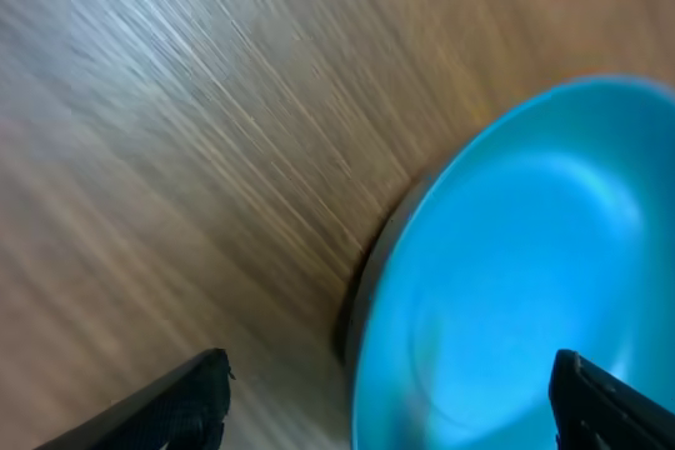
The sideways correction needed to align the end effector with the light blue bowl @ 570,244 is nine centimetres to the right.
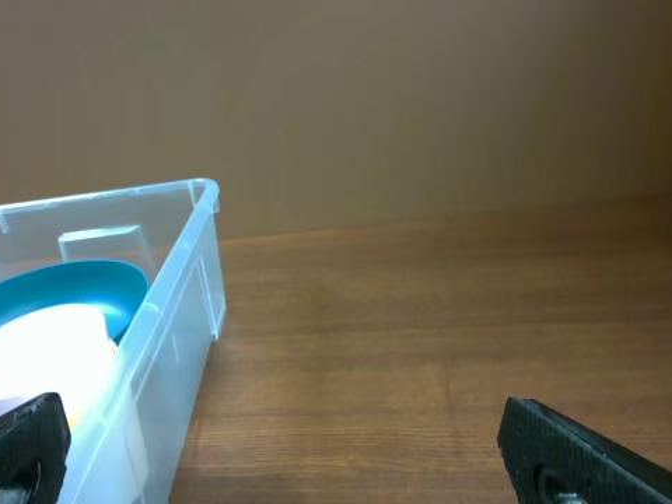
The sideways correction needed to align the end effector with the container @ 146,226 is sixteen centimetres to the left.
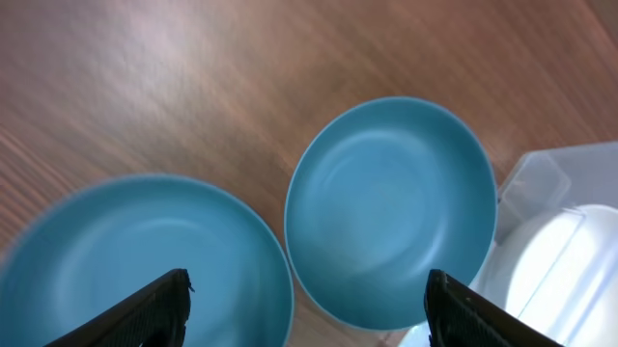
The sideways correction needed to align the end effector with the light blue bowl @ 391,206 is eight centimetres to the right.
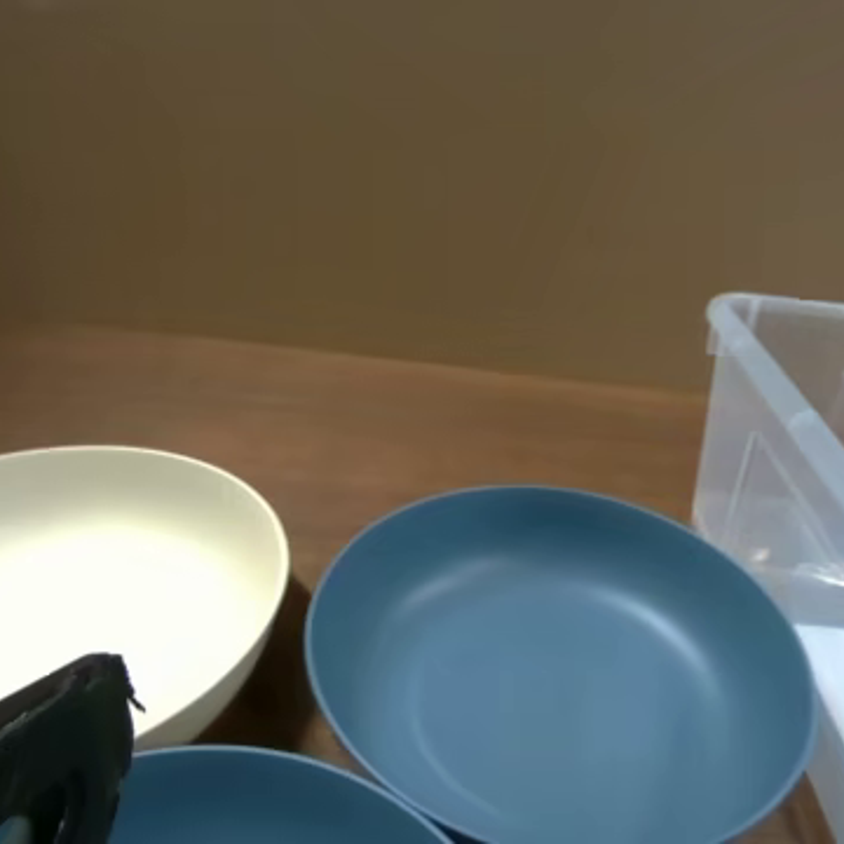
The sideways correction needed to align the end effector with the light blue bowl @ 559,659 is three centimetres to the right.
